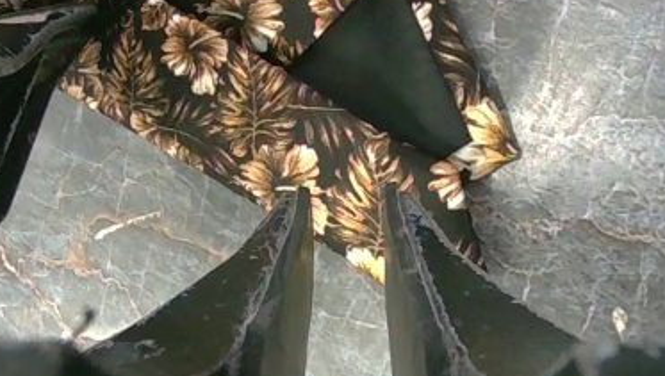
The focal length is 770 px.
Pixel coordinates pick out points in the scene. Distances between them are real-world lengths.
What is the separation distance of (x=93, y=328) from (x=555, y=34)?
180mm

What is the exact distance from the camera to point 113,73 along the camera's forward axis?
0.238 meters

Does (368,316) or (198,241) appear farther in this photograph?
(198,241)

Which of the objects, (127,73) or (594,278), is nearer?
(594,278)

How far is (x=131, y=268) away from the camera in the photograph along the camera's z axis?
0.830 feet

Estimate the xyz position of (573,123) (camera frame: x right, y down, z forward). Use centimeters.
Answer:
(5.3, -1.4, 16.8)

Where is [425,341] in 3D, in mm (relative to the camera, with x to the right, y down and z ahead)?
(10, 16, 81)

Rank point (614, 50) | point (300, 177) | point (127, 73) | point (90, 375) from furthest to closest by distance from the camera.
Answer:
point (127, 73), point (300, 177), point (614, 50), point (90, 375)

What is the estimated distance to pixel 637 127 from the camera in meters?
0.161

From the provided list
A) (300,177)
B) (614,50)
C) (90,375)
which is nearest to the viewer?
(90,375)

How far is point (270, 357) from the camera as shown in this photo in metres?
0.083

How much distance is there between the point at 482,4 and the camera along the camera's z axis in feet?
0.588

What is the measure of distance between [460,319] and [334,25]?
12.4cm

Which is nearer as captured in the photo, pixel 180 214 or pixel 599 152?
pixel 599 152

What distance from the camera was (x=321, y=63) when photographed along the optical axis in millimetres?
199

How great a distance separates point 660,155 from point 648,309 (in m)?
0.032

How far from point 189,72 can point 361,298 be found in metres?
0.080

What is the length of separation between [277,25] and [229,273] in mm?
119

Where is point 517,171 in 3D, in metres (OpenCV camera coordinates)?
(0.043, -0.004, 0.176)

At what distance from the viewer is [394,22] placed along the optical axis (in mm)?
185

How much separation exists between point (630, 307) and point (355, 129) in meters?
0.073

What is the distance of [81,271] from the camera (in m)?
0.268

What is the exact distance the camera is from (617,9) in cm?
16.1
